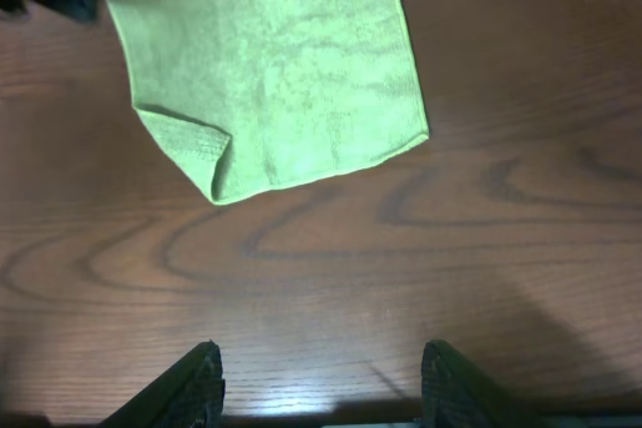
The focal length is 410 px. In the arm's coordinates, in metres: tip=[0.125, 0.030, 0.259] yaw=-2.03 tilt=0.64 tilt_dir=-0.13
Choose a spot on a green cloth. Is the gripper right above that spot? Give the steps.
Green cloth: at (277, 100)
Where the gripper would land: (389, 315)
Gap right in the picture: about -0.108 m
Gap up in the picture: about 0.211 m
Picture right, in the arm's axes = (cos(yaw), sin(yaw)) = (cos(-2.03), sin(-2.03)) = (-0.443, -0.896)
Picture up, in the arm's axes = (-sin(yaw), cos(yaw)) = (0.896, -0.443)
Move = gap right * picture right + gap up * picture up = -0.108 * (-0.443, -0.896) + 0.211 * (0.896, -0.443) = (0.237, 0.003) m
Target = tip + move = (0.125, 0.030) + (0.237, 0.003) = (0.362, 0.033) m
Length of the move = sqrt(0.237^2 + 0.003^2) = 0.237 m
Lined up (within 0.02 m)? 0.237 >= 0.02, so no
